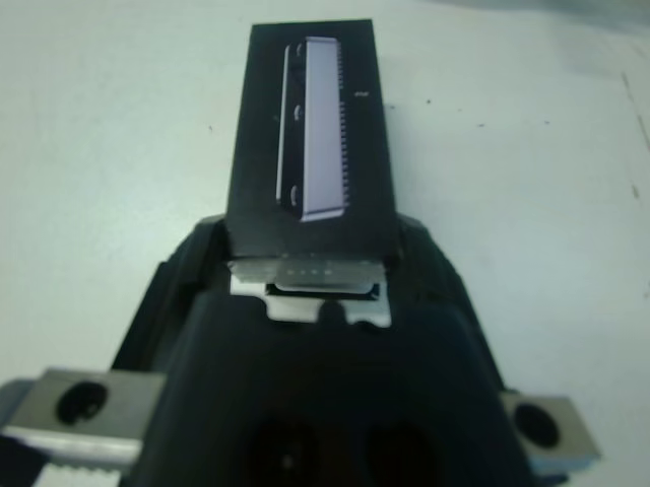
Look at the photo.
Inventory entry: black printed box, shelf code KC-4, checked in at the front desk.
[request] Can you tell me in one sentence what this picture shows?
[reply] A dark gripper is seen from above at a black box printed with a long pale object that has a toothed edge, against a whitish, slightly marked surface.
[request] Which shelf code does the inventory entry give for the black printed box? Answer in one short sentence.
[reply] The shelf code is KC-4.
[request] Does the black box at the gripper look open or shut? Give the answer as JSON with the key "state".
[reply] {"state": "shut"}
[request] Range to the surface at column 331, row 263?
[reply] 0.09m or so.
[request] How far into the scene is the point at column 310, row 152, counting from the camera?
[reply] Close to 0.10m.
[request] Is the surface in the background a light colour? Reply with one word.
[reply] Yes
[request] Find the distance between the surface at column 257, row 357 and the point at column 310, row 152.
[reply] They're about 0.08m apart.
